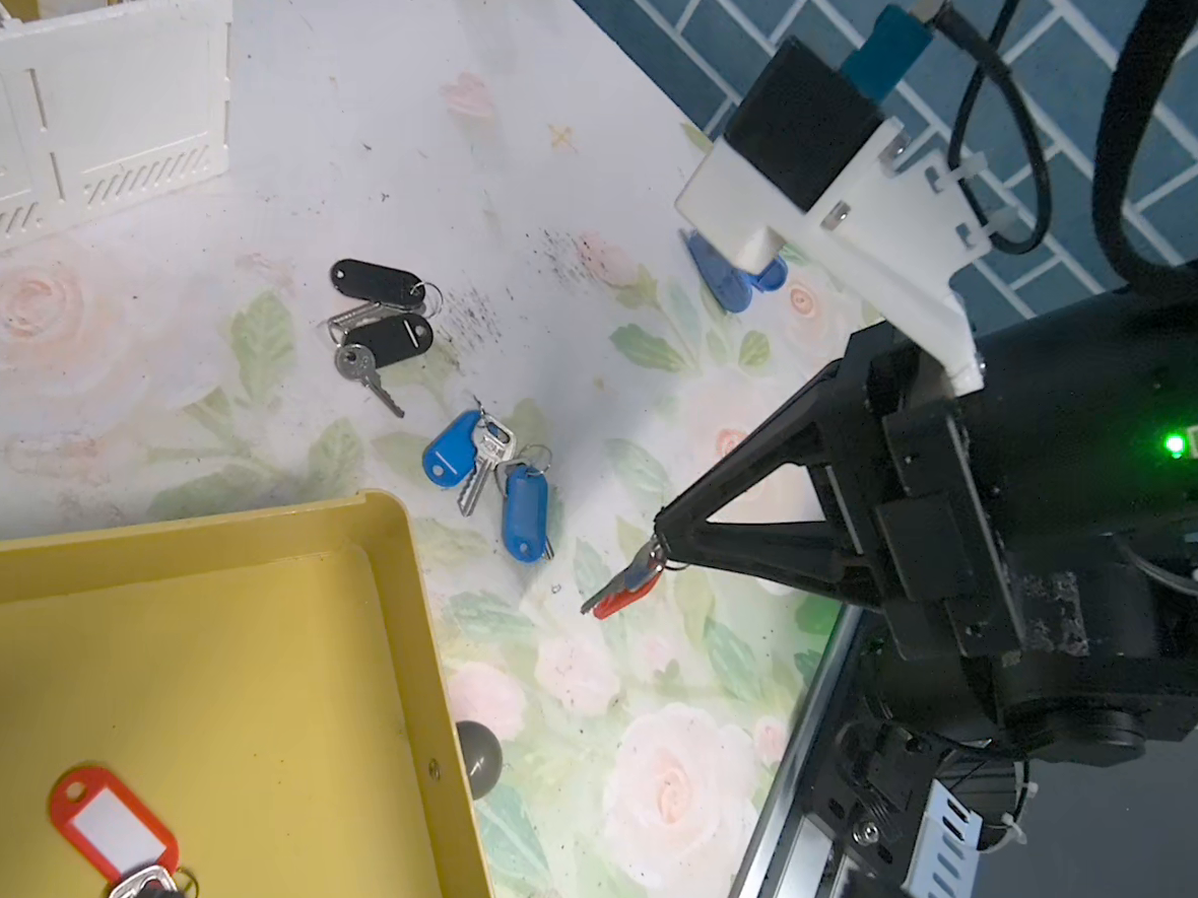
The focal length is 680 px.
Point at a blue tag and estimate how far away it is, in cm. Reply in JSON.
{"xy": [525, 510], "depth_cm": 34.2}
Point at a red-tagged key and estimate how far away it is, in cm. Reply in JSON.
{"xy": [98, 815], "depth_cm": 23.7}
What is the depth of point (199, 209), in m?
0.330
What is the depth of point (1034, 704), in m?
0.309
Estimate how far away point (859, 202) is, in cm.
16.7
